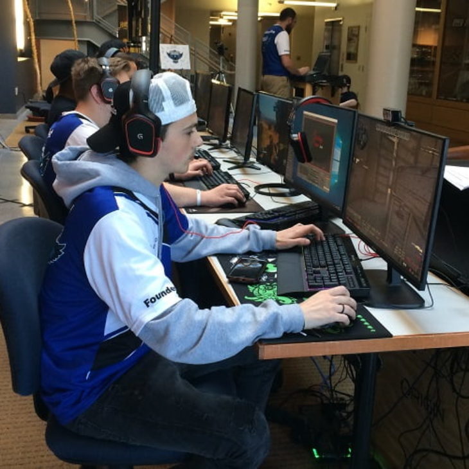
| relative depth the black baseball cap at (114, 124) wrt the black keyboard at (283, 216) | -0.64 m |
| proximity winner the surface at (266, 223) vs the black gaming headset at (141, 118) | The black gaming headset at (141, 118) |
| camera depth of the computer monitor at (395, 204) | 2.11 m |
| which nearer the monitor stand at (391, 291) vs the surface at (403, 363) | The monitor stand at (391, 291) |
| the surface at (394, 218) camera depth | 2.12 m |
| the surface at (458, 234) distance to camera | 2.27 m |
